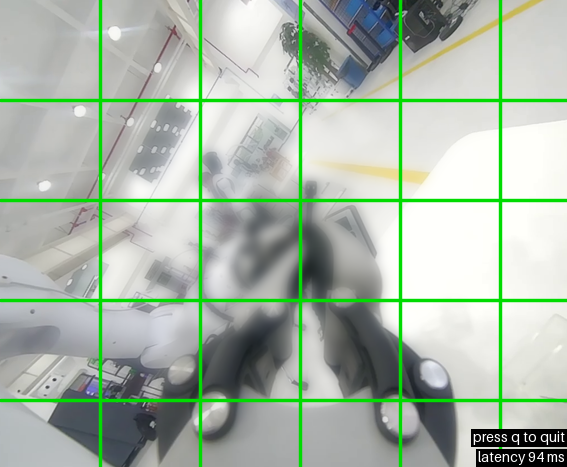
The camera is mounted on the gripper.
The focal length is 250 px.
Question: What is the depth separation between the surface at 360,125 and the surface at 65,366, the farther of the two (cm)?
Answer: 123 cm.

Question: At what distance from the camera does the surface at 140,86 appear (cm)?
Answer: 639 cm.

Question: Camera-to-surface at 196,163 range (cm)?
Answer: 676 cm.

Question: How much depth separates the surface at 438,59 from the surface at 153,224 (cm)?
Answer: 460 cm.

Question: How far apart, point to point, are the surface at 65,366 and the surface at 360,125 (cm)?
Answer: 654 cm.

